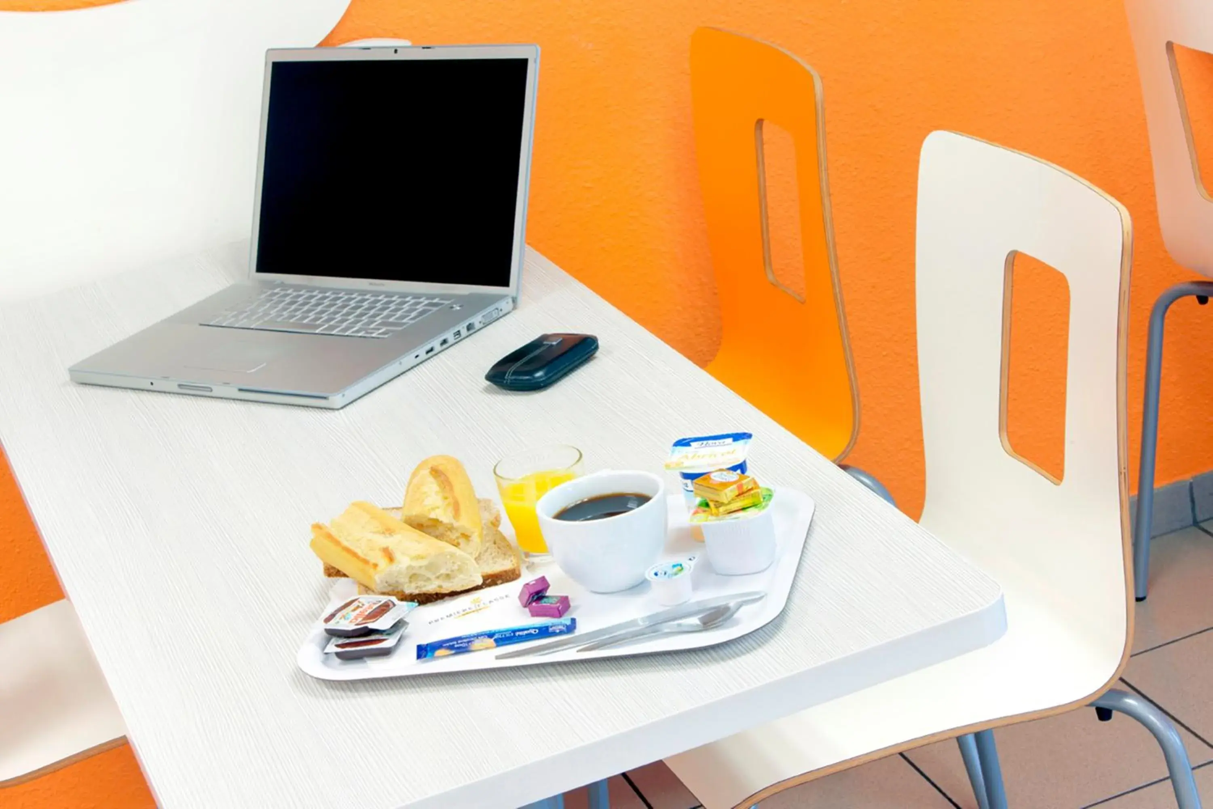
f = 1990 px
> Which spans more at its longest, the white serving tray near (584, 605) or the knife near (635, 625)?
white serving tray
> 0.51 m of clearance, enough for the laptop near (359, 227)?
yes
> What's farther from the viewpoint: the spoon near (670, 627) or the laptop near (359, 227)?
laptop
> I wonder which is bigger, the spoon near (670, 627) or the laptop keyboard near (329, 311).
laptop keyboard
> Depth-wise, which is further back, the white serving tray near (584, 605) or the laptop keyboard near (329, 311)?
laptop keyboard
